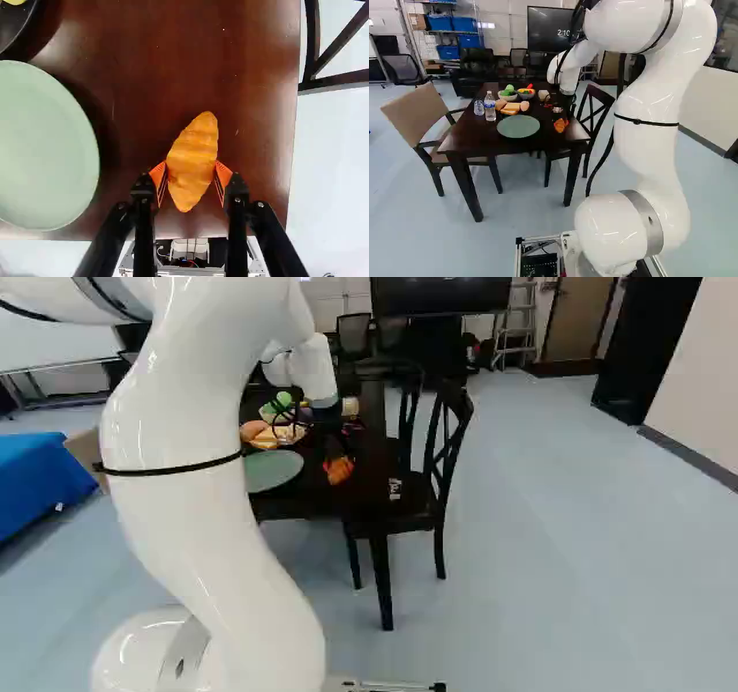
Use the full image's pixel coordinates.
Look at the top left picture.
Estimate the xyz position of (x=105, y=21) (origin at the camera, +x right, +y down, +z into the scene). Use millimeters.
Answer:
(-110, -161, 173)

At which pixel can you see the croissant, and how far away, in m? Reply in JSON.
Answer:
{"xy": [195, 156], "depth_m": 0.163}

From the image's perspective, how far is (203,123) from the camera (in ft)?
0.55

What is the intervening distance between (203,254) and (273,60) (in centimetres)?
75.9

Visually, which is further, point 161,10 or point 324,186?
point 324,186

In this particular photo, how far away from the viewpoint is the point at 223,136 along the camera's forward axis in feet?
0.65

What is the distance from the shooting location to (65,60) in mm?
183

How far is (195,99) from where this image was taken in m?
0.19

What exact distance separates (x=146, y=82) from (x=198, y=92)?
0.07 meters

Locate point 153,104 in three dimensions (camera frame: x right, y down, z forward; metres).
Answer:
(-0.051, -0.057, 0.191)

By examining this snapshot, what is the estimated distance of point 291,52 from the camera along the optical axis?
175 millimetres

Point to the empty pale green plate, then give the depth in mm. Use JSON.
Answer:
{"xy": [45, 147], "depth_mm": 190}

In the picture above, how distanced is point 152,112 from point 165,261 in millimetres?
801

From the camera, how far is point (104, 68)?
0.604ft

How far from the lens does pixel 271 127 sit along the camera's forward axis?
0.19m

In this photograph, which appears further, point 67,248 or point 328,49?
point 67,248

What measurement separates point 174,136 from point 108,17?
17.5 centimetres

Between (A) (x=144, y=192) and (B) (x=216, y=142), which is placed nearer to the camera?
(A) (x=144, y=192)

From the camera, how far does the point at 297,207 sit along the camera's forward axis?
1.01m
